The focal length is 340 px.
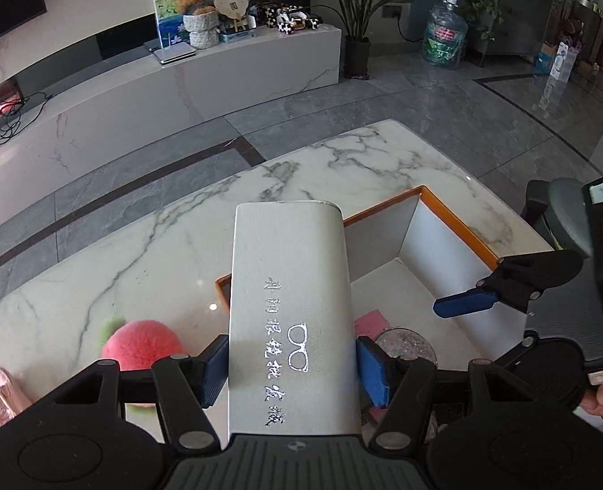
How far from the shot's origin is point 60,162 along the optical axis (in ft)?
3.39

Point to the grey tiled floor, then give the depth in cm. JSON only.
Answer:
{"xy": [406, 97], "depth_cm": 151.1}

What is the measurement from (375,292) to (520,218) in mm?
295

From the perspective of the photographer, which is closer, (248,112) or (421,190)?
(421,190)

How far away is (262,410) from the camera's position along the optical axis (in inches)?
4.22

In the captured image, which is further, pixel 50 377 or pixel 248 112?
pixel 248 112

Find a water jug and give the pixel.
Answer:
(445, 34)

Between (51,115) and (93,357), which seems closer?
(93,357)

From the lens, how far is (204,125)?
130.8 centimetres

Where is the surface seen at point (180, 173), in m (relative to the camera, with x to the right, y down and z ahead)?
(-0.426, -0.256, 1.116)

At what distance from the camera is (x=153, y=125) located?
3.913 feet

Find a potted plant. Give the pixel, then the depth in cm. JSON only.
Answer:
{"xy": [357, 22], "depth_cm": 139.5}

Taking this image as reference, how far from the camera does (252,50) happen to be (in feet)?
3.95

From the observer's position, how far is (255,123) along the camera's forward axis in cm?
131.2

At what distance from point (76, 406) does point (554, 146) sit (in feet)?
6.63

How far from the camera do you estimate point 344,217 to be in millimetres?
435

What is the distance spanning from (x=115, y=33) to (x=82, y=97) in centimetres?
37.1

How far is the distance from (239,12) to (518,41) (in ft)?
7.68

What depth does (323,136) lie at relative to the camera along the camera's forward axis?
1.25 meters

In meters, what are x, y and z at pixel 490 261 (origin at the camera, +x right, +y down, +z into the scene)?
(0.165, 0.012, 0.259)

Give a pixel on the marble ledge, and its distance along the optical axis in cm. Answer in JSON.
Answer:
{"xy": [204, 83], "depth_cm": 119.4}
